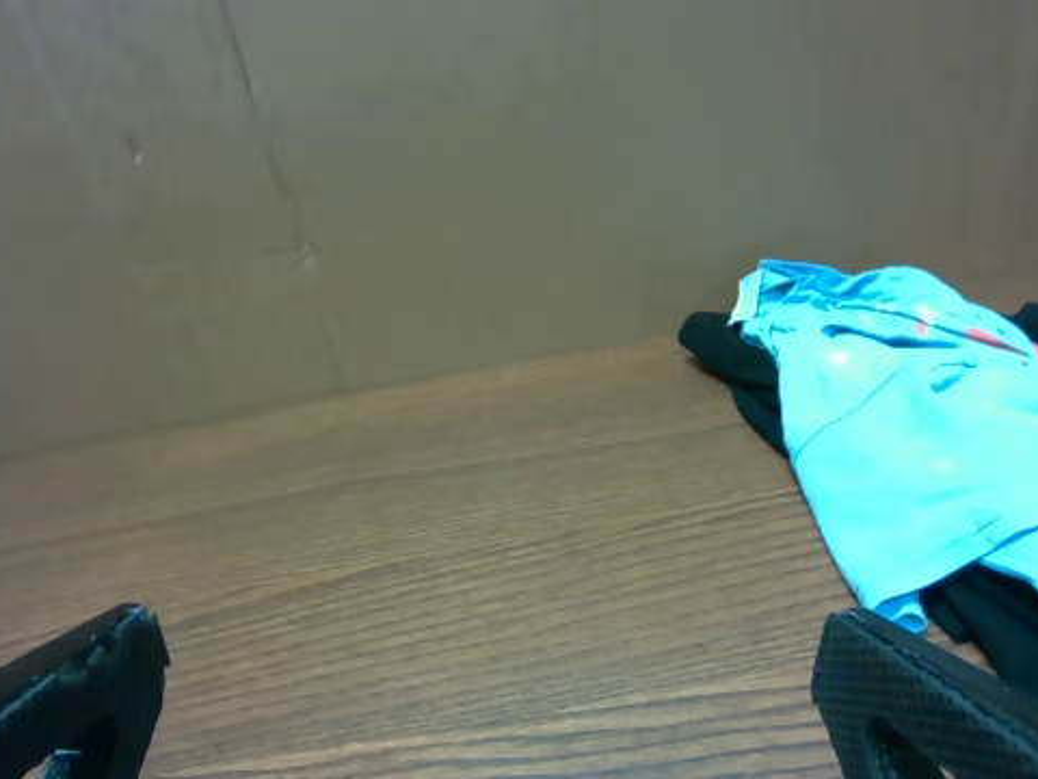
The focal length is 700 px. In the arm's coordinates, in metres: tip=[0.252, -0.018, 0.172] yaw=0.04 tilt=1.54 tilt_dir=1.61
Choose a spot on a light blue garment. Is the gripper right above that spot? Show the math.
Light blue garment: at (978, 453)
Spot straight below the gripper: below the image
Error right in the image: about 0.212 m
Error up in the image: about 0.216 m
Image right, in the arm's axes = (cos(yaw), sin(yaw)) = (cos(0.04), sin(0.04)) = (0.999, 0.040)
Image up, in the arm's axes = (-sin(yaw), cos(yaw)) = (-0.040, 0.999)
Move = error right * image right + error up * image up = 0.212 * (0.999, 0.040) + 0.216 * (-0.040, 0.999) = (0.203, 0.224) m
Goal = tip + move = (0.252, -0.018) + (0.203, 0.224) = (0.455, 0.206) m
Distance to move = sqrt(0.203^2 + 0.224^2) = 0.302 m
Lined up (within 0.02 m)? 0.302 >= 0.02, so no
